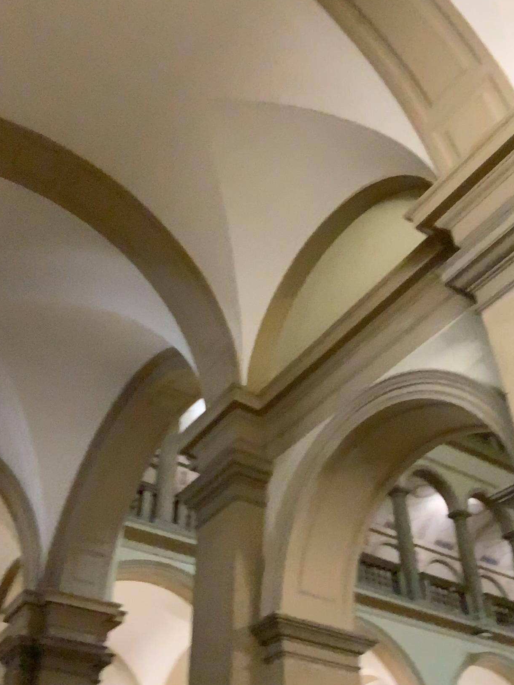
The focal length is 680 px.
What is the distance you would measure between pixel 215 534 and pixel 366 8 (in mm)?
3387

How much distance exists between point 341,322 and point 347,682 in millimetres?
2095

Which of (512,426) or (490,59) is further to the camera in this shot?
(490,59)

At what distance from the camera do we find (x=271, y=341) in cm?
492

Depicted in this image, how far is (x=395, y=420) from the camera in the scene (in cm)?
392

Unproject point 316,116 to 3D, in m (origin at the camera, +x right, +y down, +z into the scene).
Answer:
(0.39, -1.49, 4.52)

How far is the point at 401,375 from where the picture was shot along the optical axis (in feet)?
12.2

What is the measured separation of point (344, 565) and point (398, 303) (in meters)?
1.64

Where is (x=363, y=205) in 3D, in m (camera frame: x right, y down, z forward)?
(0.76, -0.98, 4.86)

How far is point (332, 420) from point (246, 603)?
1196 millimetres

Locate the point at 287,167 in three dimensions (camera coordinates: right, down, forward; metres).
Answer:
(0.23, -1.28, 5.02)

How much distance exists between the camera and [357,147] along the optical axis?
4404mm

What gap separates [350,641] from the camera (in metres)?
3.89

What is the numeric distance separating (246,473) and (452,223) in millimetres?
2112

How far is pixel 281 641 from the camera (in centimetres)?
375

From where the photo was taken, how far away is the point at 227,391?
491 centimetres

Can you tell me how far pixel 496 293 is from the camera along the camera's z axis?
306 cm

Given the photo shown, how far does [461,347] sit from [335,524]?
1.44 metres

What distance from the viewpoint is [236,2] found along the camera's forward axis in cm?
455
